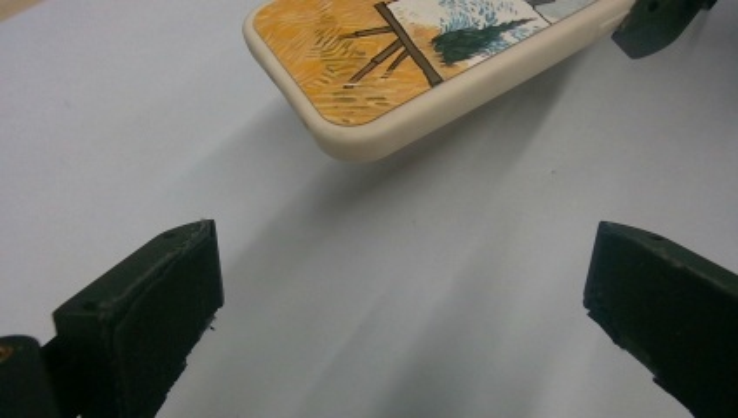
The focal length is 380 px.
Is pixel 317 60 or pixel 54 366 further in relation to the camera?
pixel 317 60

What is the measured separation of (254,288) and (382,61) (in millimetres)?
103

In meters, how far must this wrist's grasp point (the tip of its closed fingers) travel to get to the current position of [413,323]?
0.051

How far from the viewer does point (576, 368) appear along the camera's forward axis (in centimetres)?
13.7

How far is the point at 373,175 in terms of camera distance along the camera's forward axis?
0.609ft

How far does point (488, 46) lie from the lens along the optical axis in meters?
0.112

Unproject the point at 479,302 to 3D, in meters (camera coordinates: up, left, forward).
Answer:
(-0.037, -0.044, 0.151)

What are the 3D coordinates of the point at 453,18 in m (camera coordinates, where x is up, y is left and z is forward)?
(0.060, -0.026, 0.118)

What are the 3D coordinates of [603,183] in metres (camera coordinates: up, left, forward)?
(0.012, -0.111, 0.179)

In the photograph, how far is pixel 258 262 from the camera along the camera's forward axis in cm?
16.3

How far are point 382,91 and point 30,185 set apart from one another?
0.642 ft

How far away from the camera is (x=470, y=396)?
13.3 centimetres

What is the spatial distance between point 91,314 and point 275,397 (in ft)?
0.313

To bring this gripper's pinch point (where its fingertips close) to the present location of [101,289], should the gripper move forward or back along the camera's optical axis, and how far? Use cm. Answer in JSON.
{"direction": "back", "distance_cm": 5.2}

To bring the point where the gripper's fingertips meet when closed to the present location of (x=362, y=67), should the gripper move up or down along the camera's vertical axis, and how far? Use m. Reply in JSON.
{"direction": "up", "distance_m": 0.049}

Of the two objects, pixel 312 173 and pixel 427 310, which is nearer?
pixel 427 310

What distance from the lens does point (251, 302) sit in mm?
154

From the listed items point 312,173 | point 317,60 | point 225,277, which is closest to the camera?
point 317,60

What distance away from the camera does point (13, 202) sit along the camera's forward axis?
0.603ft

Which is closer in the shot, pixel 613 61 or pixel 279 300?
pixel 279 300

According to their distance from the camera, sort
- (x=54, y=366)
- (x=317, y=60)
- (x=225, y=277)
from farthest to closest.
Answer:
(x=225, y=277) > (x=317, y=60) > (x=54, y=366)

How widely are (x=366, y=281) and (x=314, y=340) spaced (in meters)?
0.031

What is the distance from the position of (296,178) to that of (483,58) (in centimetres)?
10.7

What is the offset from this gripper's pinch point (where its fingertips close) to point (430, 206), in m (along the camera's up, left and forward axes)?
(0.009, -0.019, 0.062)

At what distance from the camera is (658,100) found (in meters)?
0.206

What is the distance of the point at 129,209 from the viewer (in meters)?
0.180
